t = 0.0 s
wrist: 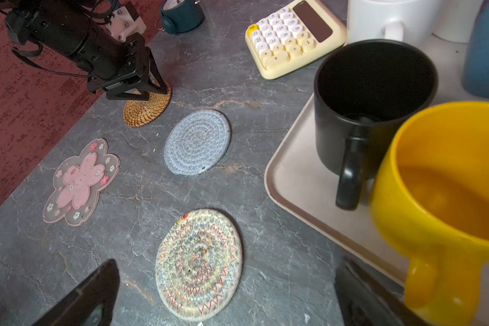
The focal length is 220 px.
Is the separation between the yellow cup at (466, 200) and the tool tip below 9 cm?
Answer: no
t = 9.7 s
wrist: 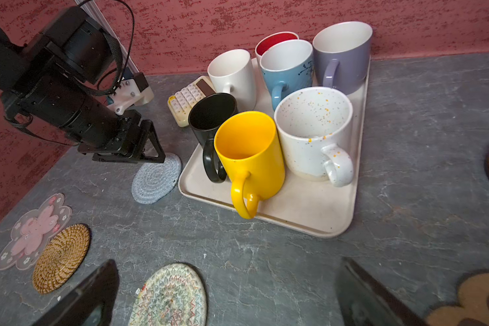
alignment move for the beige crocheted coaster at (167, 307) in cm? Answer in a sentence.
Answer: Adjust 6.8 cm left and 20.5 cm down.
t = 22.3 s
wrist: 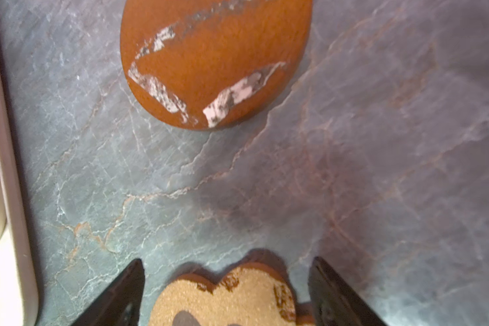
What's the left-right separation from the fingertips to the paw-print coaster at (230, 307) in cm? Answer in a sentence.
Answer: I'd say 0.4 cm right.
